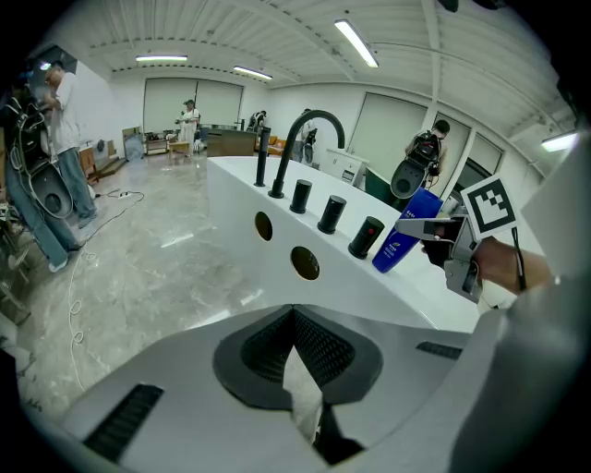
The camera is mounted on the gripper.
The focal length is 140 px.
Looking at this photo, what's the depth of the bottle near (393, 251)?
0.236 metres
Say the depth of the point at (397, 261).
0.237 metres
In terms of depth, which comes first from the camera: the point at (211, 139) or the point at (356, 214)?
The point at (356, 214)
